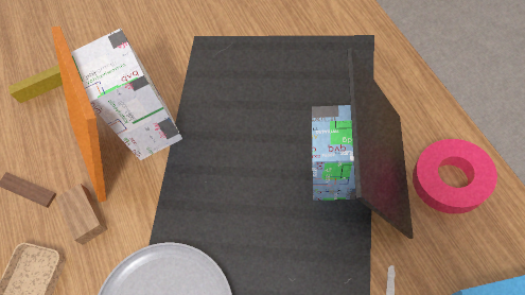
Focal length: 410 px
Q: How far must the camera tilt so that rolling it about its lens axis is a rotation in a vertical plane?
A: 61 degrees
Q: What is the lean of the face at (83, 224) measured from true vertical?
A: 90 degrees
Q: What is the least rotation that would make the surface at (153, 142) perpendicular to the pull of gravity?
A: 90 degrees
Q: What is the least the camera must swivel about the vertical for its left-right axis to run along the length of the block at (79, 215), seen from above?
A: 57 degrees
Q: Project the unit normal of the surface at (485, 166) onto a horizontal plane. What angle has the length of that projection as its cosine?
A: 90 degrees
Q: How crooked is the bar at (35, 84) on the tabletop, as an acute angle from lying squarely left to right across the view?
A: 24 degrees
